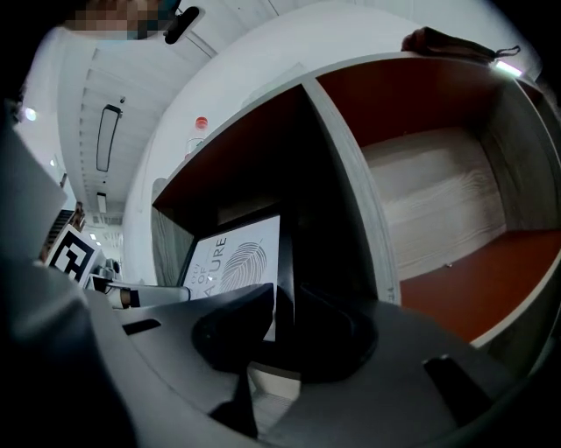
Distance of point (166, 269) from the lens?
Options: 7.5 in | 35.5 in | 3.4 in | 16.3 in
7.5 in
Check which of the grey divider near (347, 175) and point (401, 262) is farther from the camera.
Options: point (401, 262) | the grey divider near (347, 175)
point (401, 262)
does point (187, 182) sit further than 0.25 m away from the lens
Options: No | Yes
No
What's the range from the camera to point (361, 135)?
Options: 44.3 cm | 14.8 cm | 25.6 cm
14.8 cm
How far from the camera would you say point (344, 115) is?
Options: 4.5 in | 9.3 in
4.5 in
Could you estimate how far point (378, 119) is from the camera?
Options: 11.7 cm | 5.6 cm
11.7 cm
